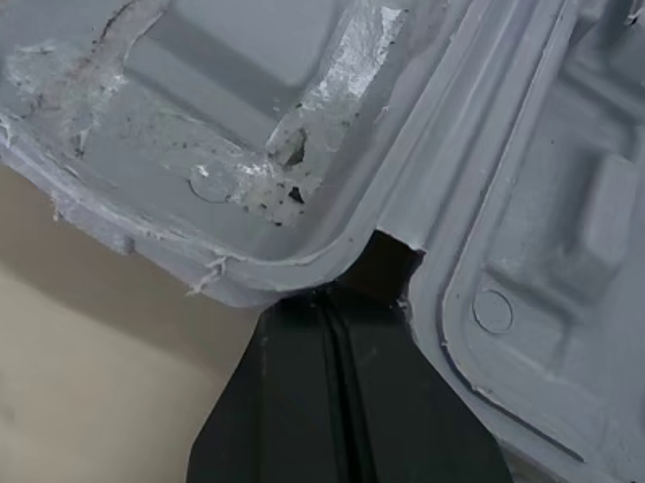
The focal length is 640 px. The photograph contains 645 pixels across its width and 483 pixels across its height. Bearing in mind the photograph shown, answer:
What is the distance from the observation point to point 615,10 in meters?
0.143

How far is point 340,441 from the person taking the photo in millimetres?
63

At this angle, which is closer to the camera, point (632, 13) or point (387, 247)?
point (387, 247)

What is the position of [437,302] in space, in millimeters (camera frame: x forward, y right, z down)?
(88, 15, 8)

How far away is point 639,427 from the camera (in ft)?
0.346

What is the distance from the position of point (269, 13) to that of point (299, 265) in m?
0.056

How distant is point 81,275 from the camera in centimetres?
9.0

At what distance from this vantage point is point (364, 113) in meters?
0.112

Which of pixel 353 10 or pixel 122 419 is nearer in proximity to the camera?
pixel 122 419

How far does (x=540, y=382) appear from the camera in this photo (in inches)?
3.81

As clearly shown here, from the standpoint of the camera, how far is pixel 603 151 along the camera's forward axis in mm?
131

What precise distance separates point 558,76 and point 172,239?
0.310 feet

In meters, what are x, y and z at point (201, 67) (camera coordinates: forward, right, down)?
(0.109, -0.021, -0.030)

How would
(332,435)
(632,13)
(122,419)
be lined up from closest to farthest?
(332,435) → (122,419) → (632,13)

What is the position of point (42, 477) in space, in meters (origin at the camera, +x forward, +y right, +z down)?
(0.082, -0.038, 0.032)

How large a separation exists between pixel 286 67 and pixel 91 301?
2.06 inches

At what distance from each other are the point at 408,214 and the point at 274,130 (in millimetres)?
31

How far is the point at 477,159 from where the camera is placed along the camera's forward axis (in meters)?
0.102

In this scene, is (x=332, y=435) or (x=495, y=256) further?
(x=495, y=256)

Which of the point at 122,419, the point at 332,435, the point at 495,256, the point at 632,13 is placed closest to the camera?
the point at 332,435

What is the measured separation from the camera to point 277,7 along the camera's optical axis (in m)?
0.116

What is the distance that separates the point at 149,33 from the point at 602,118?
0.094 meters
